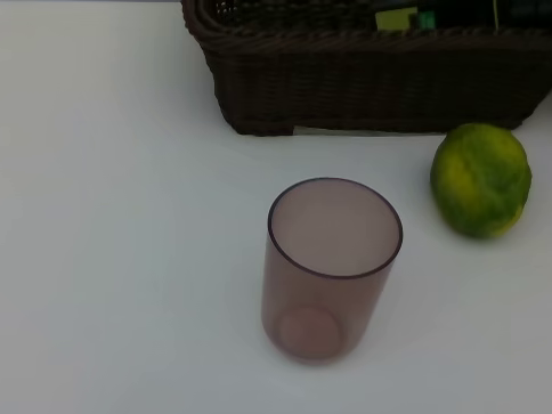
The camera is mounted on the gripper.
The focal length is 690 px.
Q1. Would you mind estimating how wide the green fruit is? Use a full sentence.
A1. The real-world width of the green fruit is close to 6.2 cm.

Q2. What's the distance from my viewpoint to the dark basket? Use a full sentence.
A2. Relative to the camera, the dark basket sits at a depth of 48.1 cm.

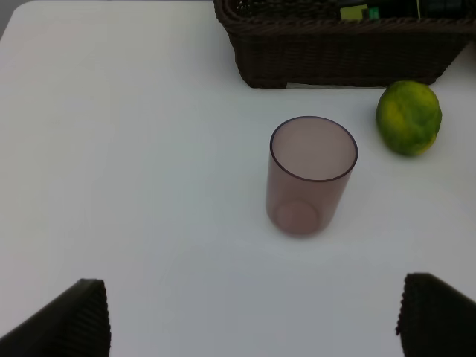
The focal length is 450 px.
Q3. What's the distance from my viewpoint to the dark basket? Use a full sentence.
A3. Relative to the camera, the dark basket sits at a depth of 48.7 cm.

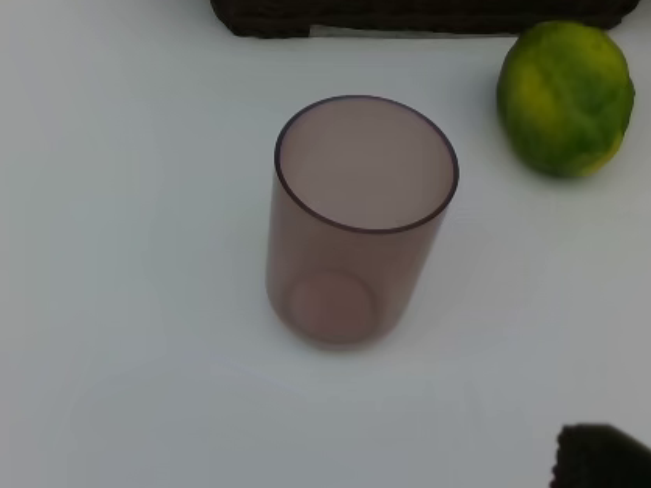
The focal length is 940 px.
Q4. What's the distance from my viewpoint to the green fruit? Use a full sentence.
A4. Relative to the camera, the green fruit sits at a depth of 43.0 cm.

